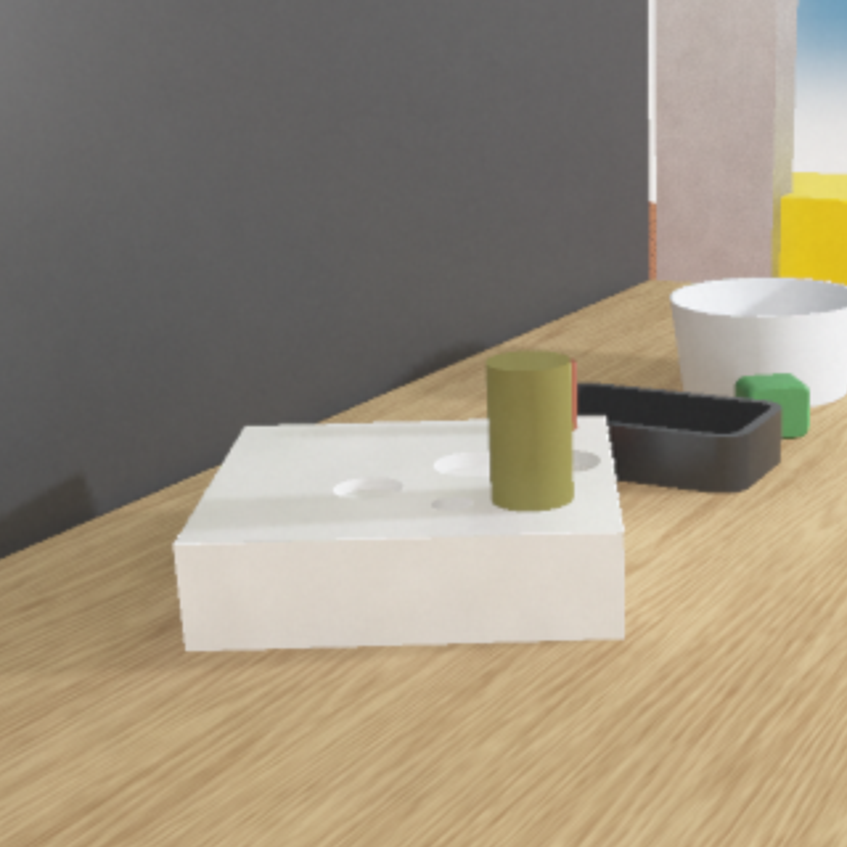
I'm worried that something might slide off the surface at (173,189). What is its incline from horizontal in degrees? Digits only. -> 90
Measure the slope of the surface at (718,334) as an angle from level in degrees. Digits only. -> 82
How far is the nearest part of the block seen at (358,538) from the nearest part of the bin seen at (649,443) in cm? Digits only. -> 4.2
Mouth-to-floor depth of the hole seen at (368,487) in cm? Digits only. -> 0.6
